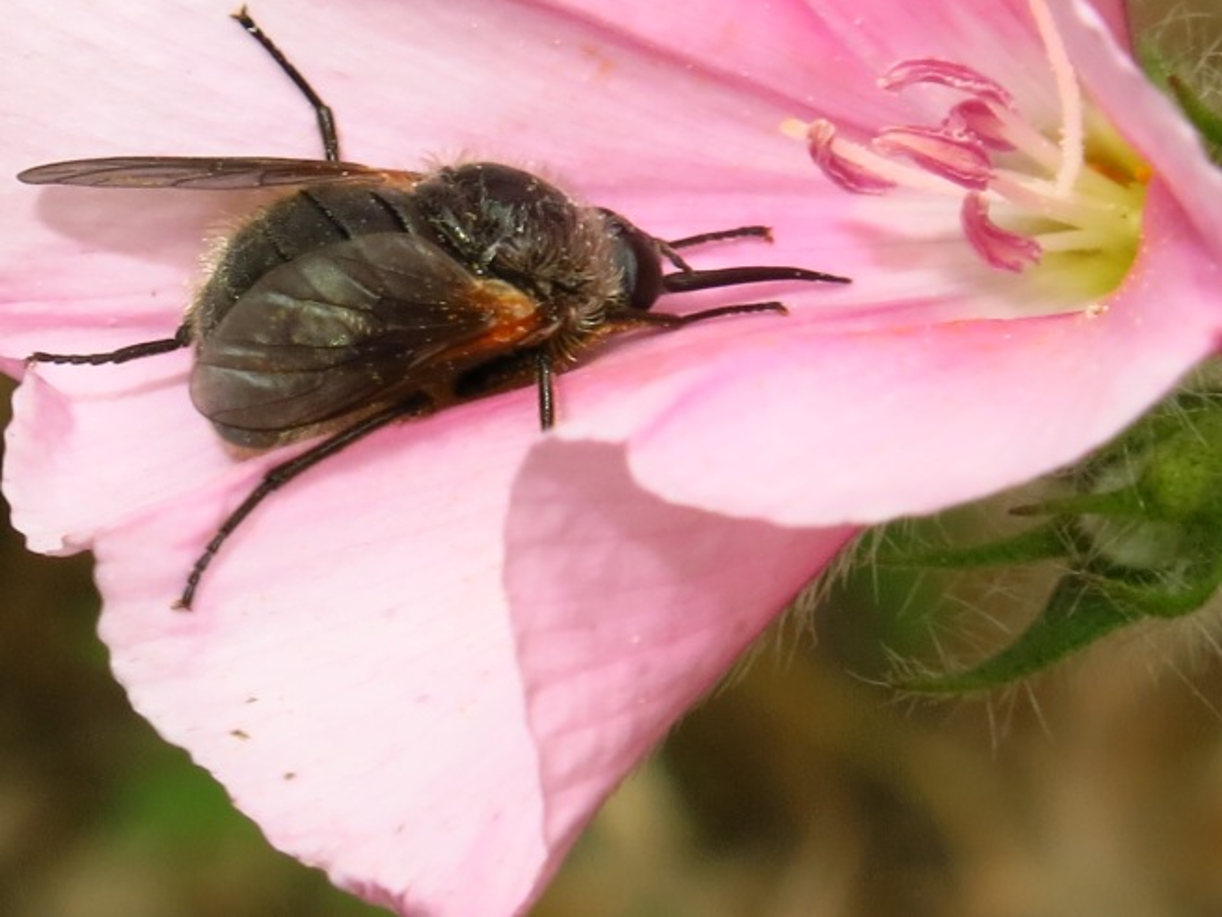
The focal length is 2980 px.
Query: Camera-to-dark hairy fly range (mm)? Return JSON.
Result: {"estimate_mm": 61}
Query: Camera-to-spot at (330, 312) range (mm)? Return JSON.
Result: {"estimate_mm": 60}
Query: Camera-to-spot at (176, 517) range (mm)? Return JSON.
Result: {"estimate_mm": 63}
Query: Camera-to-spot at (323, 150) range (mm)? Return JSON.
Result: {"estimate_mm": 66}
